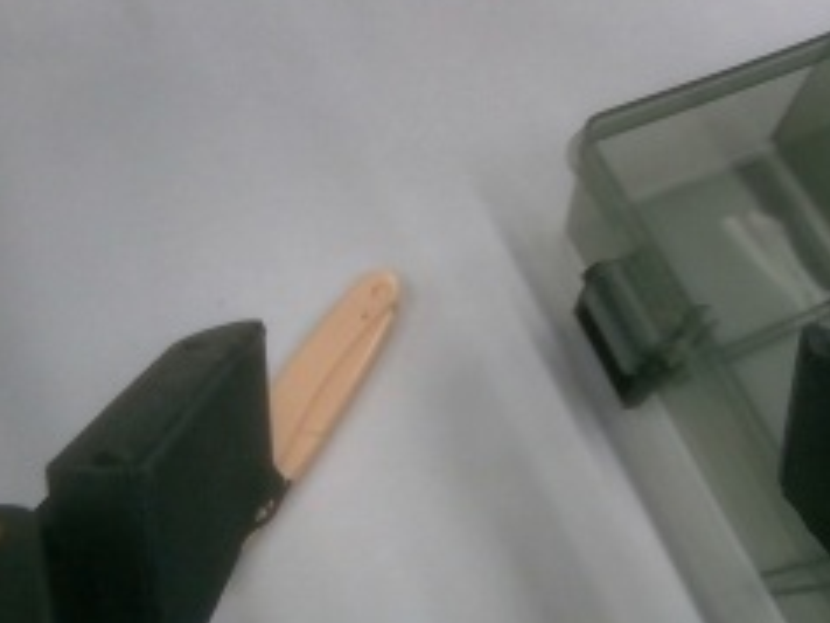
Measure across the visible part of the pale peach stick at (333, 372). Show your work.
True span ≈ 1.6 cm
Opposite edges: (299, 351), (358, 388)
Span in pixels = √((358 − 299)² + (388 − 351)²) = 70 px
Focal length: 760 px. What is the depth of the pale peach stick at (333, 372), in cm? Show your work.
Distance from the camera = focal length × true span / span in pixels = 760 × 1.6 / 70 = 17.4 cm
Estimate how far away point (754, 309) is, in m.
0.187
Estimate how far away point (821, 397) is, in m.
0.091
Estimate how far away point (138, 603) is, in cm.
6.7
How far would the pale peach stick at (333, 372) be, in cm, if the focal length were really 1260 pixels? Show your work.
Distance from the camera = focal length × true span / span in pixels = 1260 × 1.6 / 70 = 28.8 cm
